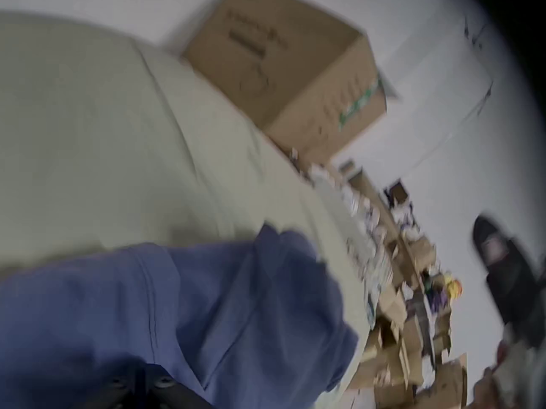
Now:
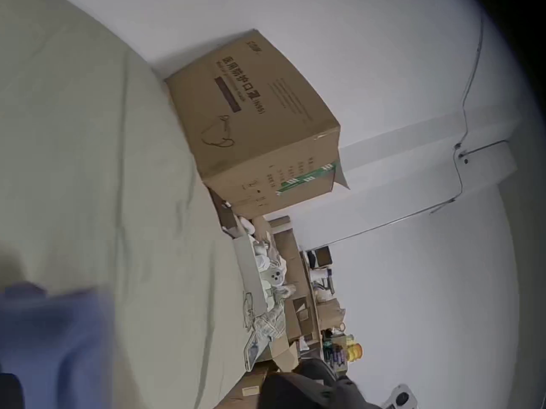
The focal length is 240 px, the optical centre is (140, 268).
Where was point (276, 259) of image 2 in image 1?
[361, 200]
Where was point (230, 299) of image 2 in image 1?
[335, 248]
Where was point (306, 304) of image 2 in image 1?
[399, 247]
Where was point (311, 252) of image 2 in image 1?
[387, 190]
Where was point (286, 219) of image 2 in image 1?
[352, 164]
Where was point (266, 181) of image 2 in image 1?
[323, 114]
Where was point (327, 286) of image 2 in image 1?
[412, 223]
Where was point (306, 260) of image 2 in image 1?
[385, 200]
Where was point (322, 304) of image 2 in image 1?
[413, 243]
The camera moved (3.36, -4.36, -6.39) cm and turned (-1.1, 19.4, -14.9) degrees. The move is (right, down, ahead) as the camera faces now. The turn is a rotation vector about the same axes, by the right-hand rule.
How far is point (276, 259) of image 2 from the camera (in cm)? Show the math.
Same point in image 1: (361, 200)
Lens distortion: too large to triangulate
Depth by eye ≈ 111.8 cm
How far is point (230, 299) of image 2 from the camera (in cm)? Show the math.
Same point in image 1: (335, 248)
Lens distortion: too large to triangulate
Depth by eye ≈ 61.4 cm
